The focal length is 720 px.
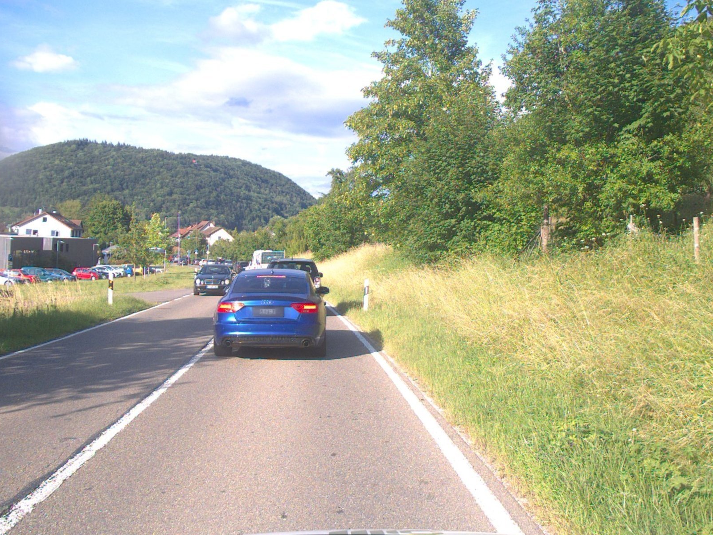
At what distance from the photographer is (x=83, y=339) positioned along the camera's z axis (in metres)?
13.9

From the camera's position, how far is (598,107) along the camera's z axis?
18559mm

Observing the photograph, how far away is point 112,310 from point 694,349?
15651mm

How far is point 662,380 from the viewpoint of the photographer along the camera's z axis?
7.29m

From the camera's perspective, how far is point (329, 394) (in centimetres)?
845

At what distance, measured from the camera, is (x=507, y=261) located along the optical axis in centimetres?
2240

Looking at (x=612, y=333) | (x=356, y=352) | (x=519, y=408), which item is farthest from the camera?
(x=356, y=352)

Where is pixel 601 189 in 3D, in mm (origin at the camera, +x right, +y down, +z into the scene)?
(5960, -1802, 17532)

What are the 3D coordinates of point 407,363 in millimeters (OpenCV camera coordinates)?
(773, 1384, 10916)

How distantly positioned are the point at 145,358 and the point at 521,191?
9.67 meters

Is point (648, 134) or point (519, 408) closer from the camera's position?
point (519, 408)

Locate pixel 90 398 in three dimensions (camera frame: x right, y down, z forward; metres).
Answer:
(-2.98, 1.40, 8.04)

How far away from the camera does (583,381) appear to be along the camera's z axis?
26.6 ft

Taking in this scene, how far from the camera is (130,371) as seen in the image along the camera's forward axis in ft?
32.7

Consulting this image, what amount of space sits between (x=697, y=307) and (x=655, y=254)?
4.22 meters

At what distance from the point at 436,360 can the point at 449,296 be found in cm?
695

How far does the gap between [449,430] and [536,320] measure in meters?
3.88

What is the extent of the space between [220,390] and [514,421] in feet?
12.1

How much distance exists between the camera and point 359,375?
996cm

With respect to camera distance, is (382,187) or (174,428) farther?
(382,187)

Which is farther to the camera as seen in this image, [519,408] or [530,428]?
[519,408]

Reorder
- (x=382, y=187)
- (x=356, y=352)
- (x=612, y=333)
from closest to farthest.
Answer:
1. (x=612, y=333)
2. (x=356, y=352)
3. (x=382, y=187)

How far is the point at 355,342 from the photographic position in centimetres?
1400
